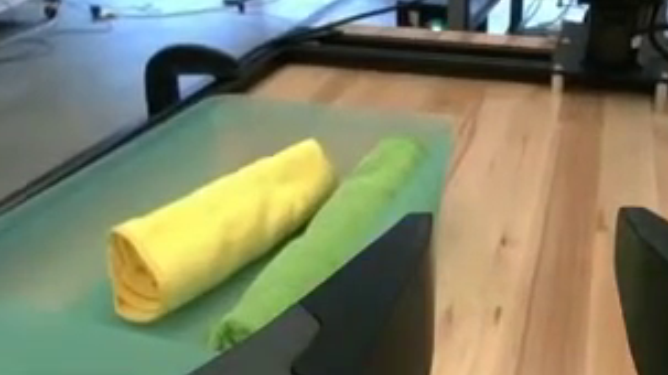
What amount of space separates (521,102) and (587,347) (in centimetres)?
35.7

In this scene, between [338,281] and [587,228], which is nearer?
[338,281]

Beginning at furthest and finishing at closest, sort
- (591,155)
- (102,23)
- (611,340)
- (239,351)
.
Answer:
(102,23) > (591,155) > (611,340) > (239,351)

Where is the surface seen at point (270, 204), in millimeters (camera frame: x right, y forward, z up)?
(-37, 456, -9)

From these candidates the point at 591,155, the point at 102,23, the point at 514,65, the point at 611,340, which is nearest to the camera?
the point at 611,340

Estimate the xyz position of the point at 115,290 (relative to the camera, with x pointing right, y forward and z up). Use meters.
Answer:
(-0.112, 0.407, -0.053)

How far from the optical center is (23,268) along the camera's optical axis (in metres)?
0.408

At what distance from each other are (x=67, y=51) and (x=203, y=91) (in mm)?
3463

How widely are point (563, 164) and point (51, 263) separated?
0.358 meters

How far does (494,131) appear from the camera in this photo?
61.1 cm

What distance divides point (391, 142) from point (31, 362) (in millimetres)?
242

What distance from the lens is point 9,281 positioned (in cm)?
40.2

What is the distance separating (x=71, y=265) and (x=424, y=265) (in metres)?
0.386

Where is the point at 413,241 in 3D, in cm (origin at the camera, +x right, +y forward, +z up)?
(1.1, 9.4, -0.7)

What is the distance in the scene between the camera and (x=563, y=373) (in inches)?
13.47

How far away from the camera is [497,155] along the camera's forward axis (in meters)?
0.569

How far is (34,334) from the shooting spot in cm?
31.8

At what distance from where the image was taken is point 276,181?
0.470m

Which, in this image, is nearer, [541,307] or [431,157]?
[541,307]

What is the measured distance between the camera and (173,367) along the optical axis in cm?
30.2

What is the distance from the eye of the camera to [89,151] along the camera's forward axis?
57.6 centimetres

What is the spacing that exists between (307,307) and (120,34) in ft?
14.104

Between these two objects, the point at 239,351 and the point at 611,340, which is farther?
the point at 611,340
